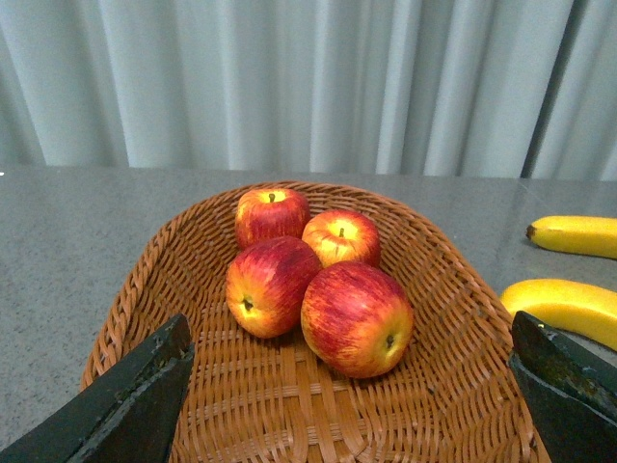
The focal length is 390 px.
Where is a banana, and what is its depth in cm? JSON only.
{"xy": [564, 233], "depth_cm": 41.4}
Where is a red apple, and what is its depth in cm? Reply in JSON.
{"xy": [271, 212], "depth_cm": 32.3}
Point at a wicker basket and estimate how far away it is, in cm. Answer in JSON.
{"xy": [264, 402], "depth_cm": 24.2}
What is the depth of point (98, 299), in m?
0.339
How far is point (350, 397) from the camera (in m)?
0.247
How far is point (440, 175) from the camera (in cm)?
64.3
